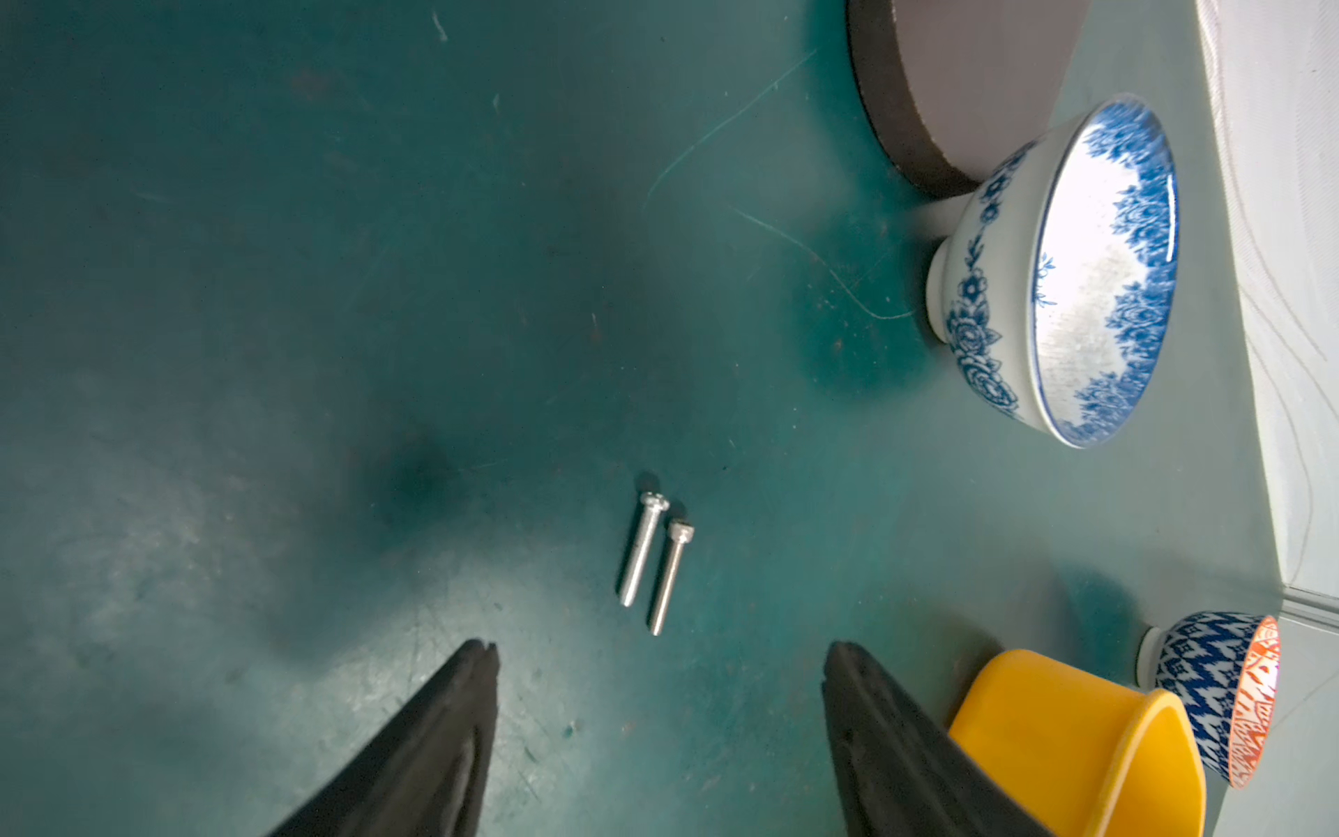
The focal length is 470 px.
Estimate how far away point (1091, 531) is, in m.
0.304
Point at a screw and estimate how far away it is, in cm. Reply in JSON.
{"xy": [653, 501], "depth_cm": 14.3}
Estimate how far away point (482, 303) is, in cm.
12.0
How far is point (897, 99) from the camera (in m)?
0.168
